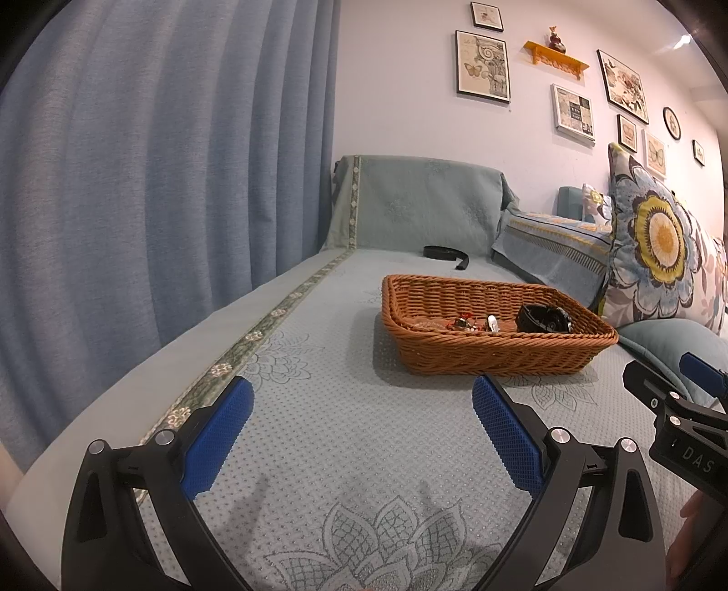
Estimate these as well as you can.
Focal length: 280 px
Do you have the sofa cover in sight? yes
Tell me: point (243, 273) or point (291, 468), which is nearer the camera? point (291, 468)
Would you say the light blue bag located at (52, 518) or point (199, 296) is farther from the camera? no light blue bag visible
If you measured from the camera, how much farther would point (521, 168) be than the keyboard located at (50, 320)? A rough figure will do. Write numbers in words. can't see any keyboard
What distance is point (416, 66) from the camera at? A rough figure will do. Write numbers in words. one hundred nine centimetres
